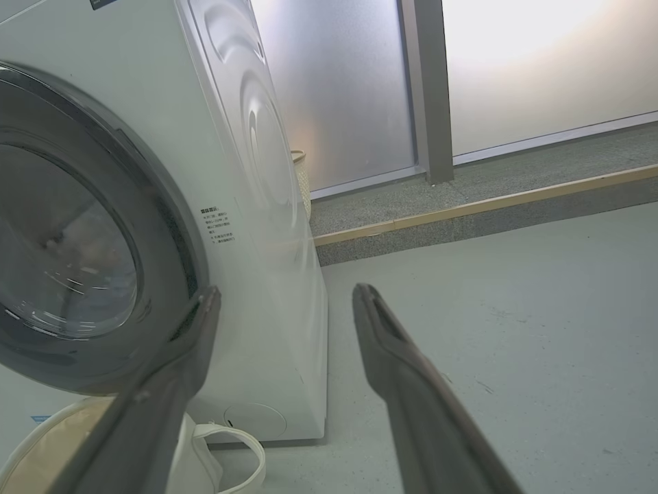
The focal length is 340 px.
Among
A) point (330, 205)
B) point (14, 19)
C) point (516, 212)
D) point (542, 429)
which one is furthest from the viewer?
point (330, 205)

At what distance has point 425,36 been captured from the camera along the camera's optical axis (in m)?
1.100

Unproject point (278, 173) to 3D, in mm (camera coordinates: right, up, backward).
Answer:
(-92, 132, -600)

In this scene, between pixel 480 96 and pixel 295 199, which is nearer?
pixel 295 199

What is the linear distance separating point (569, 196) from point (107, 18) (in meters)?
1.269

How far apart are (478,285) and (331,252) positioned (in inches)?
18.23

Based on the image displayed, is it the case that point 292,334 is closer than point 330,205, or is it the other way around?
point 292,334

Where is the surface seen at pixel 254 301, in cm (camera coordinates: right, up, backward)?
(-10.5, -7.6, -46.3)

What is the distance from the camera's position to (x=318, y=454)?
0.618m

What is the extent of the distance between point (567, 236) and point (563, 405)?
624 mm

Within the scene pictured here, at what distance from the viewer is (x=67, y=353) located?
48.7cm

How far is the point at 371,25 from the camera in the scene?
3.770 feet

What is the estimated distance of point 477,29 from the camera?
1.168 m

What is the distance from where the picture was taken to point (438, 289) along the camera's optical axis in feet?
3.246

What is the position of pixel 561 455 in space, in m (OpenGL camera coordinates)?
(0.361, -0.326, -0.557)

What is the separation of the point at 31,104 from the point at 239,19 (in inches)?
12.53

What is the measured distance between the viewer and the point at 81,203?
1.429 ft

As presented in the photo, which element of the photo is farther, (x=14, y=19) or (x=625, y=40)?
(x=625, y=40)

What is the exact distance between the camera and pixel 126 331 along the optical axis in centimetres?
47.4

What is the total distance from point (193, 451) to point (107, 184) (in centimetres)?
39.1

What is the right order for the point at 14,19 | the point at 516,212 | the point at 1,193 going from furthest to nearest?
the point at 516,212 > the point at 1,193 > the point at 14,19

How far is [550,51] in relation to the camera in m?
1.206

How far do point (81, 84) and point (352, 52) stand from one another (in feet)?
3.446
